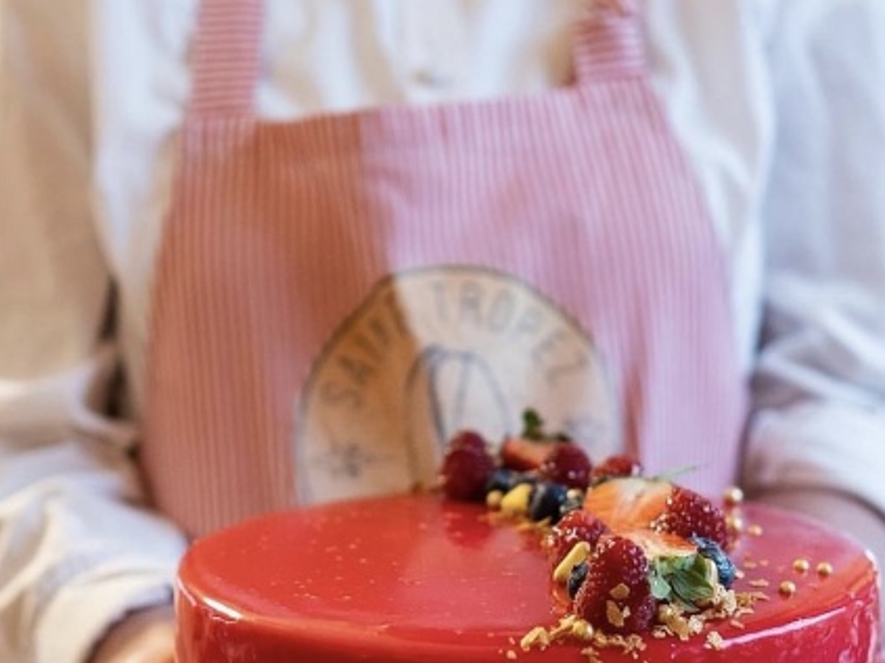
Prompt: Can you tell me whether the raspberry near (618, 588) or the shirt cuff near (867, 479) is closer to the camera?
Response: The raspberry

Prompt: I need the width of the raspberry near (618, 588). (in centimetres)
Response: 2.4 cm

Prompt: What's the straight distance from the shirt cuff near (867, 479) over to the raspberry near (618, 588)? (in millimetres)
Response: 238 mm

